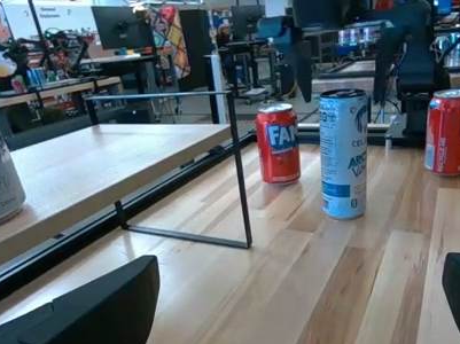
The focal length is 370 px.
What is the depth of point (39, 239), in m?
0.207
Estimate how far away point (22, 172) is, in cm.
29.8
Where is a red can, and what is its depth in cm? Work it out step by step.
Position in the image: (452, 108)
Endpoints: (447, 175), (452, 90)
Size in the image = √((452 - 447)² + (175 - 90)²) = 85 px
Physical size ≈ 12.5 cm
Depth = focal length · physical size / size in the image = 370 · 12.5 / 85 = 54.4 cm
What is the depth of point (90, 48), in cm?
347.2
